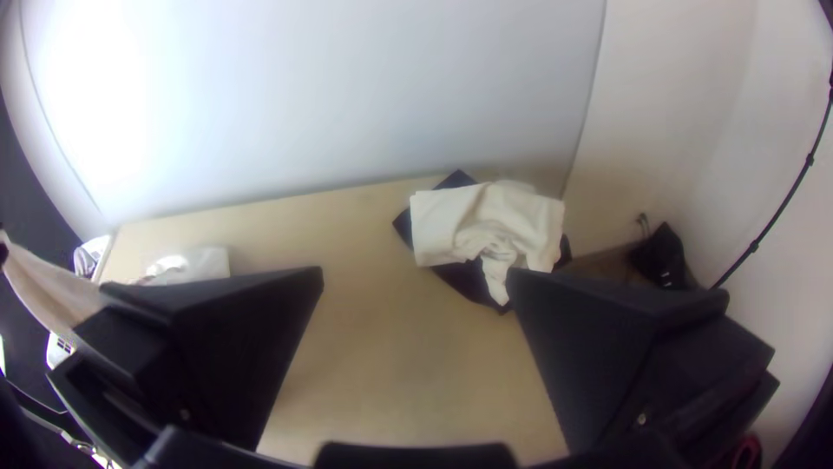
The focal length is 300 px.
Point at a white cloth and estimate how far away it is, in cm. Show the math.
Position in the image: (490, 221)
Opposite edges: (484, 183), (496, 301)
Size in the image = sqrt((496 - 484)**2 + (301 - 183)**2) = 119 px
Actual size ~ 18.6 cm
Distance = focal length * actual size / size in the image = 300 * 18.6 / 119 = 46.9 cm
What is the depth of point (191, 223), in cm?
61.0
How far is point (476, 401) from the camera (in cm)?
33.4
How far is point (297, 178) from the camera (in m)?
0.75
